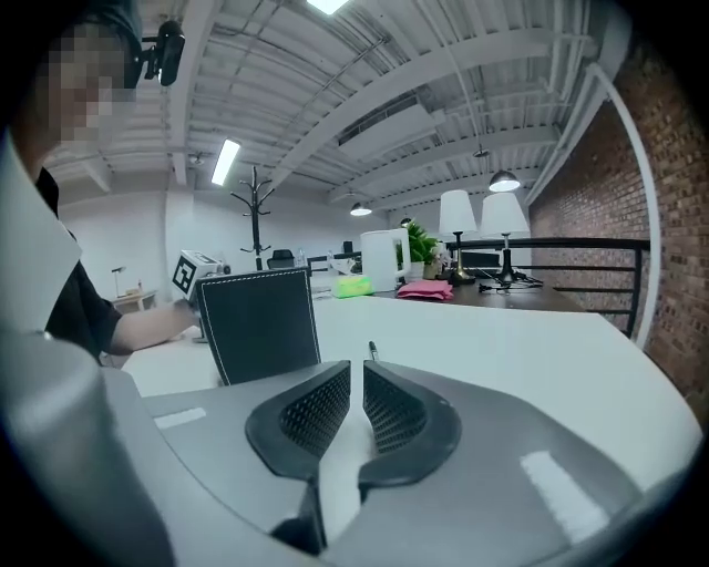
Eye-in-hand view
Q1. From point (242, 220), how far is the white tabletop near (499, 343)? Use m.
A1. The real-world distance between point (242, 220) and the white tabletop near (499, 343) is approximately 4.20 m.

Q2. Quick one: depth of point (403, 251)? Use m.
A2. Point (403, 251) lies at roughly 0.60 m from the camera.

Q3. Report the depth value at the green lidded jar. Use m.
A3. I'd need a view that shows the green lidded jar, and this one doesn't.

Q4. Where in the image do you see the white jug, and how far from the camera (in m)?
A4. (382, 261), 0.62 m

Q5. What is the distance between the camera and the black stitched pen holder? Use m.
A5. The distance between the lens and the black stitched pen holder is 0.12 m.

